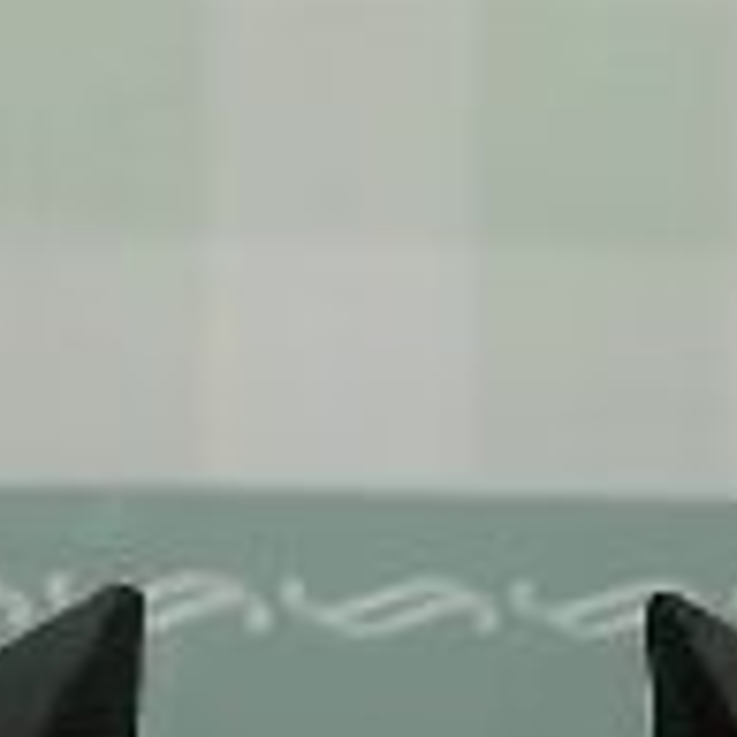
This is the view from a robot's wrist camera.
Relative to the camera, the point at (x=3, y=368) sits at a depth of 27.0 cm.
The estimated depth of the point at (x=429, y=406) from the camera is 27.7 cm.
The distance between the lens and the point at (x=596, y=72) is 27.4 cm.
